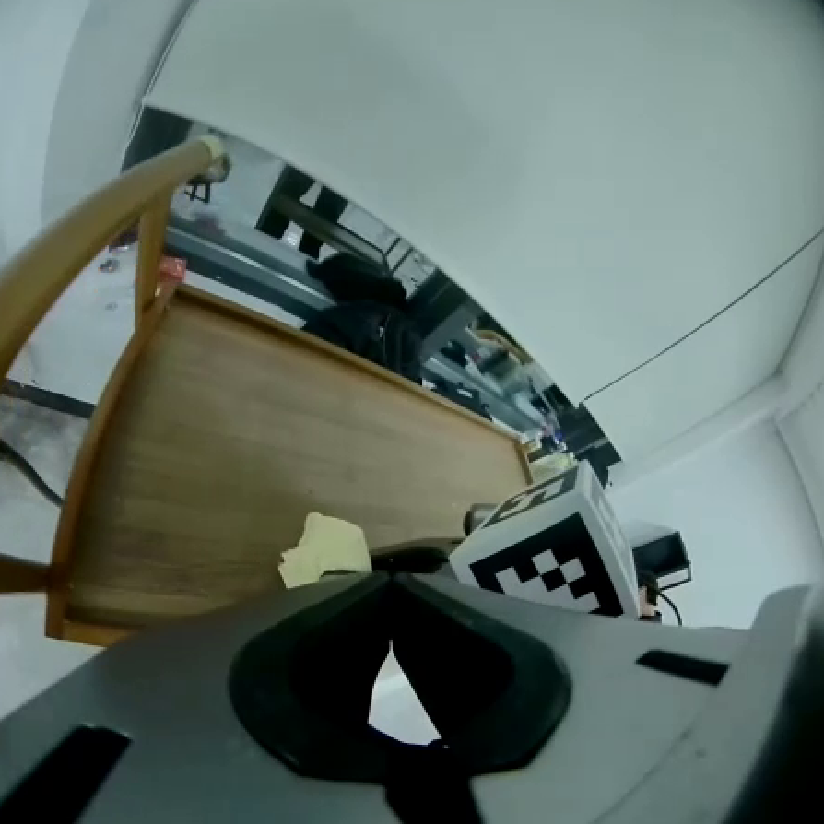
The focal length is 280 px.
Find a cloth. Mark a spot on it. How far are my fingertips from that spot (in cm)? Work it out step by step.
Where the fingertips would meet: at (404, 570), depth ≈ 11.0 cm
Cloth: at (330, 544), depth ≈ 20.3 cm
Ahead = object depth − fingertip depth = 20.3 − 11.0 = 9.3 cm
Right of the fingertips ≈ -4.9 cm
Down from the fingertips ≈ 2.5 cm
Total distance = √(ahead² + right² + down²) = √(9.3² + (-4.9)² + 2.5²) = 10.8 cm
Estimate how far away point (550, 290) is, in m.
0.655
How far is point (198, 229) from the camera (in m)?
0.598
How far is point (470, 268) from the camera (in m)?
0.596
